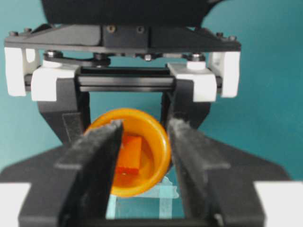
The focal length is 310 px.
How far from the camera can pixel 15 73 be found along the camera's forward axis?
0.171 meters

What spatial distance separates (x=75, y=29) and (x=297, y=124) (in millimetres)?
263

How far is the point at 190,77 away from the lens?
179mm

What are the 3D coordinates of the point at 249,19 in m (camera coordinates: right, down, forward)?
(0.119, -0.118, 0.368)

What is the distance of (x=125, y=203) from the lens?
29.0 centimetres

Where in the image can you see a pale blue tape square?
(165, 196)

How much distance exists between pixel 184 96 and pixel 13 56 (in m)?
0.099

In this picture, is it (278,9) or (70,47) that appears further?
(278,9)

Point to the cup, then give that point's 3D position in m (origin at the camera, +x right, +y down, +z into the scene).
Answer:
(158, 136), at (0.006, 0.012, 0.200)

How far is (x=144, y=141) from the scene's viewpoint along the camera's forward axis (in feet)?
0.710

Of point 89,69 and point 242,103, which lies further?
point 242,103

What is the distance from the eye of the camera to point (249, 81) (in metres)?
0.342

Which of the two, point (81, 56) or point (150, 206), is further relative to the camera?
point (81, 56)

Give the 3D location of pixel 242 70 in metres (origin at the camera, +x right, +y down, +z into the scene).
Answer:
(0.105, -0.053, 0.345)

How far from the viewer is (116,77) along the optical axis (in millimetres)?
178

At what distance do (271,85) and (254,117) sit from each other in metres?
0.045

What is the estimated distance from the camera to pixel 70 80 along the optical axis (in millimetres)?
172

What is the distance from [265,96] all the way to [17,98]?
263 mm

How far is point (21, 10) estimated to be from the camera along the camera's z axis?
0.350 m
